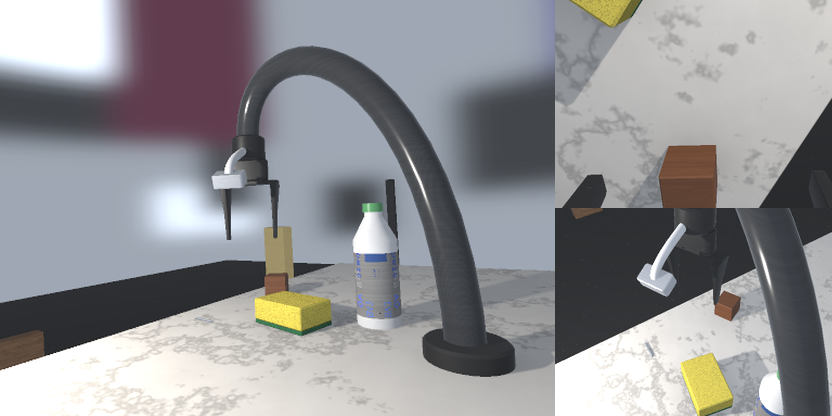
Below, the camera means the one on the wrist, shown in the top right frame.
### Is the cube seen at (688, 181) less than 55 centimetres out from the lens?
Yes

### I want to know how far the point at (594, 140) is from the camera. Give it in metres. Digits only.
0.277

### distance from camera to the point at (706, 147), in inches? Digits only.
10.3

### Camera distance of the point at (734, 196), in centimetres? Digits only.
29.2

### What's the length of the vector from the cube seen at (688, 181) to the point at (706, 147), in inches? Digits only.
1.6

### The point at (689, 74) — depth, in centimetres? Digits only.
23.6

